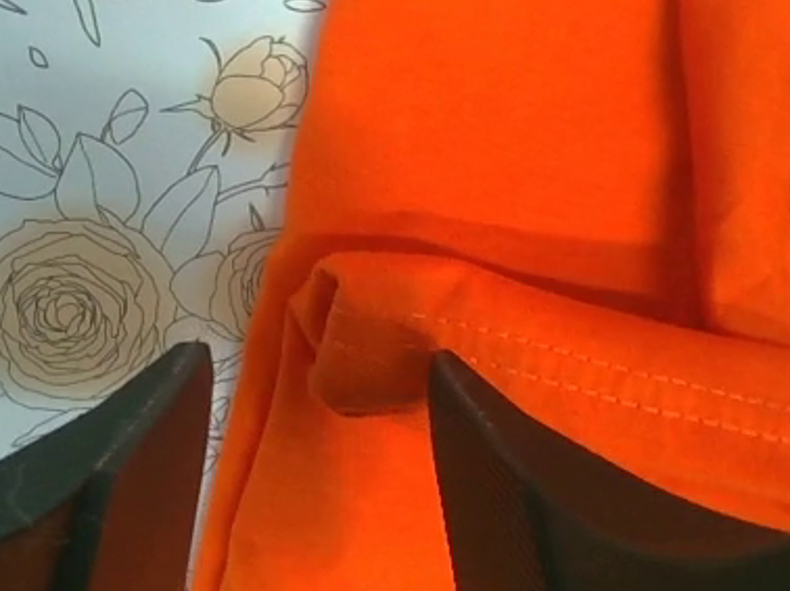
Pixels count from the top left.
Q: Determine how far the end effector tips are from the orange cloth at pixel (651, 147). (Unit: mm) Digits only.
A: 80
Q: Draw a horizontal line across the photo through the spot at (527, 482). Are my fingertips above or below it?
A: above
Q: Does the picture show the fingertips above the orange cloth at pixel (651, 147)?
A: no
